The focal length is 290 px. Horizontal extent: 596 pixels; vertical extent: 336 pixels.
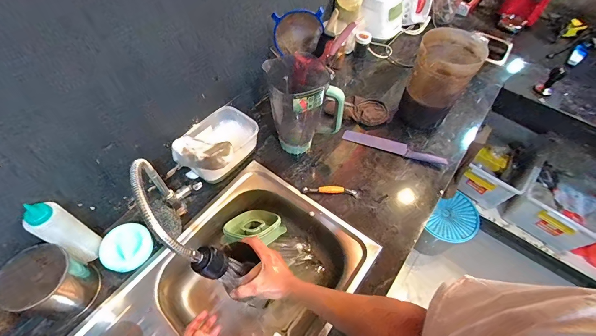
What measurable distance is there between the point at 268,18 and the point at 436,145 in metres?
0.599

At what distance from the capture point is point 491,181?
1.360 meters

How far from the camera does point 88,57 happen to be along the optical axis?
1.642 ft

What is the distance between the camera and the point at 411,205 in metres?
0.756

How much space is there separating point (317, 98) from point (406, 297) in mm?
1216

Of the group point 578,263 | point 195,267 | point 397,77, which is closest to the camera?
point 195,267

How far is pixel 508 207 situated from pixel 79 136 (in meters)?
1.680

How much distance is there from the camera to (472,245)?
5.388ft

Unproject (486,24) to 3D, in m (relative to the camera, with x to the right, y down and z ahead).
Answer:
(0.813, -0.618, 1.270)

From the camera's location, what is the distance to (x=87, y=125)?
55.1 cm

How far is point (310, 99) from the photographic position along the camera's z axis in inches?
25.59

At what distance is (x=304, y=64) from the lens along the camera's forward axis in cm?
77.5

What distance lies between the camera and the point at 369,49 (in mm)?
1110

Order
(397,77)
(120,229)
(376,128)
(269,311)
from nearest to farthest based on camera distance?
(120,229) → (269,311) → (376,128) → (397,77)

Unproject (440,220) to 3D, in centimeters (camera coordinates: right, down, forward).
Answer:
(67.3, 24.6, 139.0)

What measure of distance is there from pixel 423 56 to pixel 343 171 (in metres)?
0.355

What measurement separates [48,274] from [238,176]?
427 mm

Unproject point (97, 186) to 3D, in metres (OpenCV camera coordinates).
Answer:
(-0.429, 0.040, 0.630)

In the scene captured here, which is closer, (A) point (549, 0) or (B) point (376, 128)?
(B) point (376, 128)

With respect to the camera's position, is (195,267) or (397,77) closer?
(195,267)

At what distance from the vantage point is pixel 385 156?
841 millimetres

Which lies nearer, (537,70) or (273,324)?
(273,324)

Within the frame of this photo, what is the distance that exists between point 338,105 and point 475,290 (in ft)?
1.497
